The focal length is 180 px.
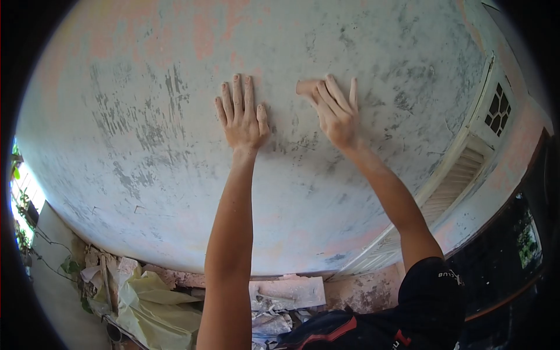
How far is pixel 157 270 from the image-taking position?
1147 mm

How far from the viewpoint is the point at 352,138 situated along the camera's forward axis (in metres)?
0.350

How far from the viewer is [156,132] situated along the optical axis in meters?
0.345

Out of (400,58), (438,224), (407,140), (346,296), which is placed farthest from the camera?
(346,296)

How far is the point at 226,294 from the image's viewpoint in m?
0.204

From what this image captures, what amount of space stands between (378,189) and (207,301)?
15.56 inches

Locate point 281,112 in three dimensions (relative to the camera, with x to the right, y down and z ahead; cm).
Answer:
(-0.9, -14.8, 37.0)

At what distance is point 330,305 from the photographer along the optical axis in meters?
1.528

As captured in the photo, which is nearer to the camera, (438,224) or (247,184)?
(247,184)

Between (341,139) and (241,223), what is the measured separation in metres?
0.252

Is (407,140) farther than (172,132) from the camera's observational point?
Yes

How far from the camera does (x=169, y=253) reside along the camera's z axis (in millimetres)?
906

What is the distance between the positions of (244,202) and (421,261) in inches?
13.47

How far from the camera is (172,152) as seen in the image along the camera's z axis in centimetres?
39.8

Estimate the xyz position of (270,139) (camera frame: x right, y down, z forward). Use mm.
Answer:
(-36, -97, 417)

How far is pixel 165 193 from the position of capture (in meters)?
0.508

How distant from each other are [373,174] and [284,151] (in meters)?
0.225

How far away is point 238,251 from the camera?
25.6cm

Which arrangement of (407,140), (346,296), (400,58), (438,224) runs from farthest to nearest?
(346,296)
(438,224)
(407,140)
(400,58)

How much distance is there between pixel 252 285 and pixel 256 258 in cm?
40.9

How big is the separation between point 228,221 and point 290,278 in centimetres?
122.2

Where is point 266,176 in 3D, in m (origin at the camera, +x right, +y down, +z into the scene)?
(-0.056, -0.011, 0.510)

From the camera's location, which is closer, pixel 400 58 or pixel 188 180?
pixel 400 58
